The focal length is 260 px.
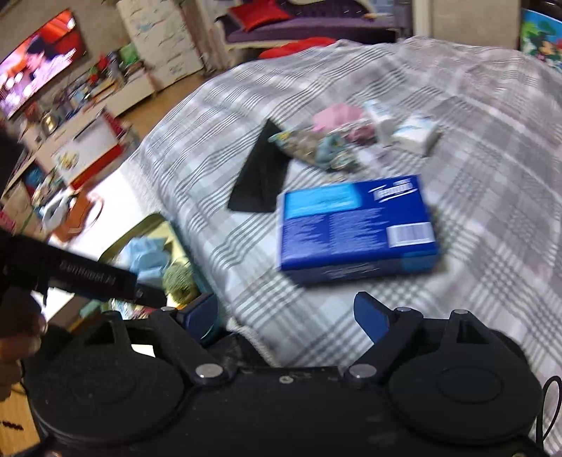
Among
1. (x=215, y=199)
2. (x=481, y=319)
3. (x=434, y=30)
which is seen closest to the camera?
(x=481, y=319)

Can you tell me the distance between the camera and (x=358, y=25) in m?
1.120

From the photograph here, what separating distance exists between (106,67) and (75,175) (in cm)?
233.2

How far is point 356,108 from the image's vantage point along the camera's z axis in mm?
403

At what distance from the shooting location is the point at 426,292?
23.9cm

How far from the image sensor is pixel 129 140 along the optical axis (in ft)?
2.893

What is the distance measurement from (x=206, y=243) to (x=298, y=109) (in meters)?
0.324

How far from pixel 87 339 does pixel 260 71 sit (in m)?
0.779

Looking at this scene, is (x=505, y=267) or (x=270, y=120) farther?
(x=270, y=120)

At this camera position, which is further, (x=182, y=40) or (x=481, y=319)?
(x=182, y=40)

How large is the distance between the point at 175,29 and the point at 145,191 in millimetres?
2425

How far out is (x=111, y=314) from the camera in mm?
77

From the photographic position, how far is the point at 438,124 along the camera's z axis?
14.97 inches

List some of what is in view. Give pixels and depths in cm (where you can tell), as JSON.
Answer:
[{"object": "TV screen", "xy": [35, 63]}, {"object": "blue masks", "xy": [148, 257], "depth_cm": 39.7}]

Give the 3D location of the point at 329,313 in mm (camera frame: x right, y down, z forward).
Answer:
(46, 87, 269)

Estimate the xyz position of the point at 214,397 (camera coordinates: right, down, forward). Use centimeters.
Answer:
(-1.6, 3.6, 4.7)

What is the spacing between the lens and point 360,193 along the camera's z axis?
25.8 cm

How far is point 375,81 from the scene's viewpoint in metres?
0.512
